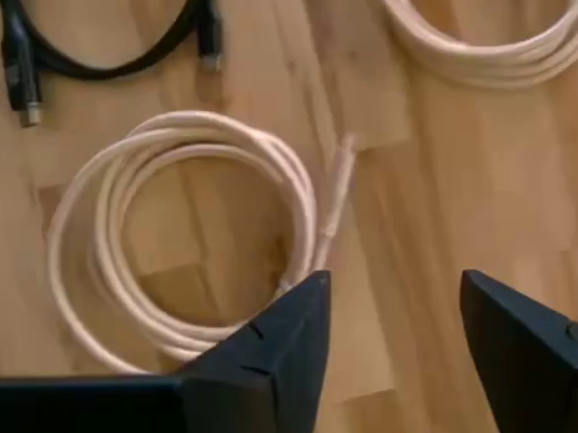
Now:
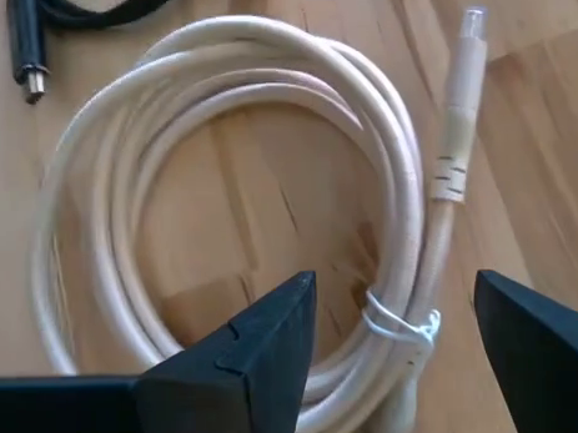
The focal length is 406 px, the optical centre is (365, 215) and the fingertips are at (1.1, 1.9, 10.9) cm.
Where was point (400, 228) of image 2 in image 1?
[302, 244]
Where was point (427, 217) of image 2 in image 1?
[315, 242]
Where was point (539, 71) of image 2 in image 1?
[384, 161]
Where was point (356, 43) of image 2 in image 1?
[281, 132]
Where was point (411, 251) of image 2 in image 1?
[308, 257]
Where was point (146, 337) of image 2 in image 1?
[138, 306]
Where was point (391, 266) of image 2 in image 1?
[296, 264]
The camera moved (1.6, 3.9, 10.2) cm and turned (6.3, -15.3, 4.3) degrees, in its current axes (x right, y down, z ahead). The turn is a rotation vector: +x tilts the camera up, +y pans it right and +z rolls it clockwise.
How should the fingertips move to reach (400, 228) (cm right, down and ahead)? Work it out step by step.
In image 1: (302, 244)
Lens distortion: small
Without the rotation = (302, 244) rotated by (-6.3, 15.3, -4.3) degrees = (415, 290)
Parallax in y = 290 - 228 = 62 px
Pixels from centre = 290 - 215 = 75 px
Depth = (focal length · move down - pixels from centre · move ahead) / parallax = (406 · 3.9 - 75 · 10.2) / 62 = (1583.4 - 765) / 62 = 818.4 / 62 = 13.2 cm
Right of the camera = (x - centre x) · depth / focal length = (400 - 365) · 13.2 / 406 = 1.1 cm
Down from the camera = (y - centre y) · depth / focal length = (228 - 215) · 13.2 / 406 = 0.4 cm
Offset = (right, down, depth) - fingertips = (1.1, 0.4, 13.2) - (1.1, 1.9, 10.9) = (0.0, -1.5, 2.3) cm
Between the fingers? no
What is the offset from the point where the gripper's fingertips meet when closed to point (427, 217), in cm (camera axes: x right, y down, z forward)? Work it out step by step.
In image 1: (315, 242)
Lens distortion: small
Without the rotation = (315, 242) rotated by (-6.3, 15.3, -4.3) degrees = (428, 287)
Parallax in y = 287 - 217 = 70 px
Pixels from centre = 287 - 215 = 72 px
Depth = (focal length · move down - pixels from centre · move ahead) / parallax = (406 · 3.9 - 72 · 10.2) / 70 = (1583.4 - 734.4) / 70 = 849 / 70 = 12.1 cm
Right of the camera = (x - centre x) · depth / focal length = (427 - 365) · 12.1 / 406 = 1.8 cm
Down from the camera = (y - centre y) · depth / focal length = (217 - 215) · 12.1 / 406 = 0.1 cm
Offset = (right, down, depth) - fingertips = (1.8, 0.1, 12.1) - (1.1, 1.9, 10.9) = (0.7, -1.8, 1.2) cm
Between the fingers? no
